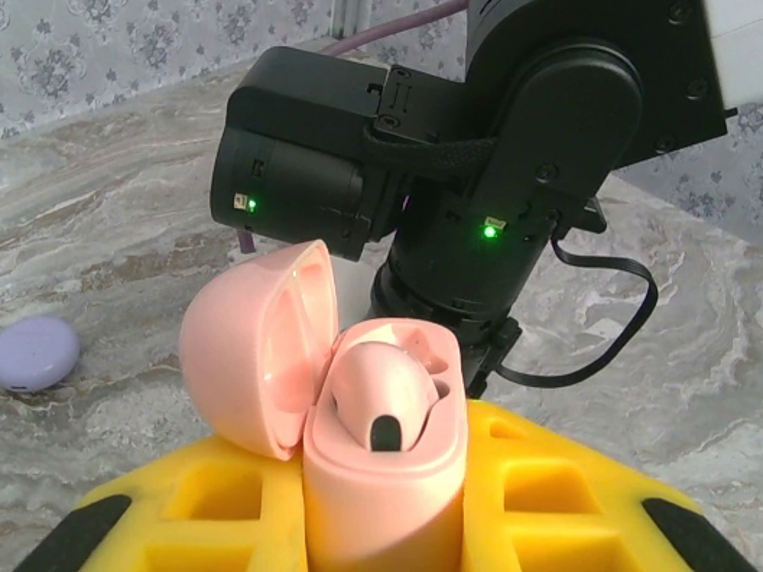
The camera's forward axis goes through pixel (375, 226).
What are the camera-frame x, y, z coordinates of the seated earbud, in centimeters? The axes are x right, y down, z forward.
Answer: (0.1, 1.9, 6.7)
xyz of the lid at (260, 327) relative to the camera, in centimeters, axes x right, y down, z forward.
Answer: (-1.3, 1.2, 6.6)
